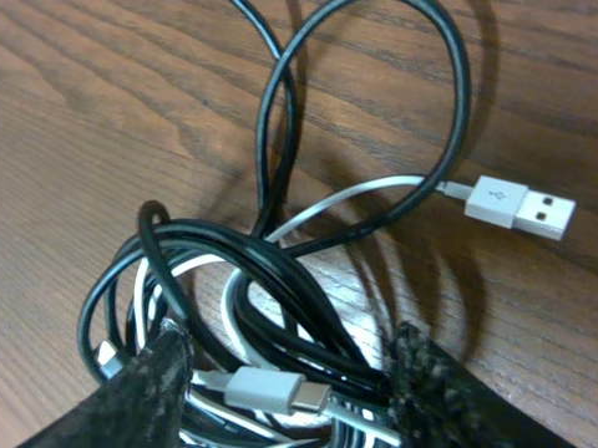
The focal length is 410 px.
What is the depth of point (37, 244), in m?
0.225
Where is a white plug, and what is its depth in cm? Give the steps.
Pixel: (503, 204)
Edges: (515, 227), (525, 186)
Apparent size = sqrt((525 - 515)^2 + (227 - 186)^2) = 42 px
True size ≈ 1.3 cm
Depth = focal length * true size / apparent size = 410 * 1.3 / 42 = 12.7 cm
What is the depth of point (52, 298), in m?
0.220
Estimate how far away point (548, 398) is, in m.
0.120
